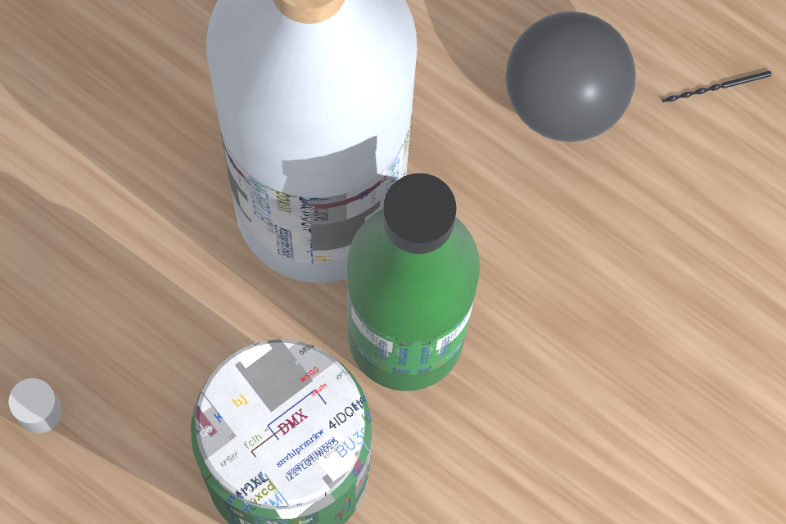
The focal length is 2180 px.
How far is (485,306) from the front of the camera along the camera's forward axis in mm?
1123

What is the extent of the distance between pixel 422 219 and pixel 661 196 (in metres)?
0.278

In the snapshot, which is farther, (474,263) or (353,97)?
(474,263)

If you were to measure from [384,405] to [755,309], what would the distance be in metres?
0.198

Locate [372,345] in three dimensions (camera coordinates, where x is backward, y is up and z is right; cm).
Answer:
(-103.5, -4.0, -1.0)

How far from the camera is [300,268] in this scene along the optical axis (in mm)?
1100

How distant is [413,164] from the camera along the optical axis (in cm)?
114.1

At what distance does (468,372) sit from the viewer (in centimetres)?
111.4

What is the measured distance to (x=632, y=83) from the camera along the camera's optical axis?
110.7cm

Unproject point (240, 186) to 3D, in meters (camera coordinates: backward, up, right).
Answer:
(-1.016, 0.035, -0.071)

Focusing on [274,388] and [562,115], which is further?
[562,115]

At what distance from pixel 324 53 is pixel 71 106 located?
316mm

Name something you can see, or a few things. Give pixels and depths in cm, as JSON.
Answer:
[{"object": "cap", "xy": [35, 405], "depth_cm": 107.7}]

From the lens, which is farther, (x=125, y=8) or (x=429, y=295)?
(x=125, y=8)

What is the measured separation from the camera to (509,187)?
3.738ft

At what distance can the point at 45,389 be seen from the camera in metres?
1.079

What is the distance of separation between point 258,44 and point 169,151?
0.278 meters

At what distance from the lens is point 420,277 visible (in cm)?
94.3
